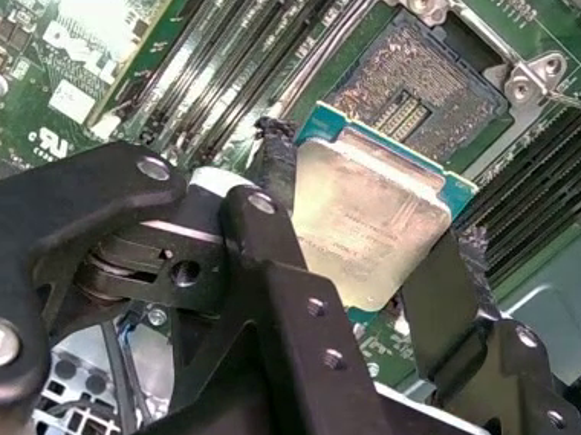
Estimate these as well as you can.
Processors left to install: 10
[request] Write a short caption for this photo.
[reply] Gripper holding a CPU over a motherboard
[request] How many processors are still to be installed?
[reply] 10 processors
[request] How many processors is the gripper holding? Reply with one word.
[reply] One
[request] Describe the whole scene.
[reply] A black mechanical gripper holds a metal-topped processor by its sides. Behind it is a green circuit board with an open processor socket and rows of long, narrow slots. Some cables and a light-coloured metal surface can be seen near the bottom left.
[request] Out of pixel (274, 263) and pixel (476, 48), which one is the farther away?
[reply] Pixel (476, 48).
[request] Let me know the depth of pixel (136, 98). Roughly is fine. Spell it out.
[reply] Twenty-one centimetres.
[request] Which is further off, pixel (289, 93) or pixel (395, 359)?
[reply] Pixel (395, 359).
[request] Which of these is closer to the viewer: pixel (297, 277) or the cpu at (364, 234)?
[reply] Pixel (297, 277).
